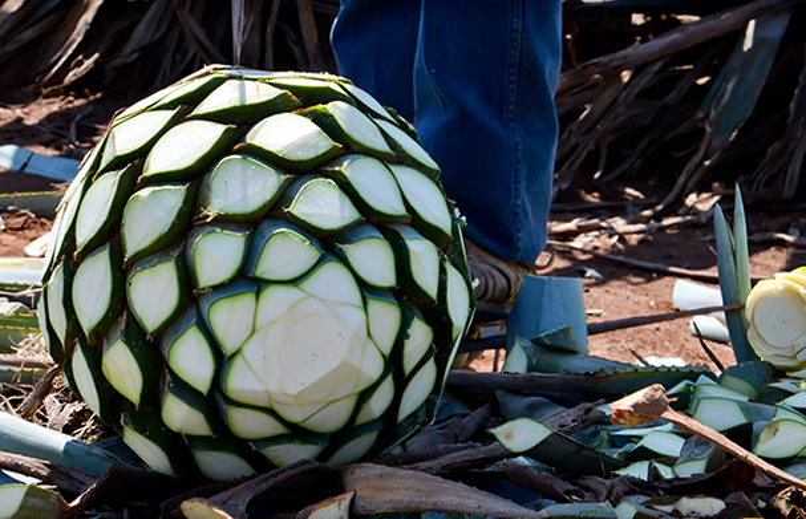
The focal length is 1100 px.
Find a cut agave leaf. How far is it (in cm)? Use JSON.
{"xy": [553, 447], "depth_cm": 119.5}
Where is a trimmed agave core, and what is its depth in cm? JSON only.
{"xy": [255, 274], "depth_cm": 111.6}
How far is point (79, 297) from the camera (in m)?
1.15
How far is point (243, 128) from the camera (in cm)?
117.4
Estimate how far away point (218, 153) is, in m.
1.15
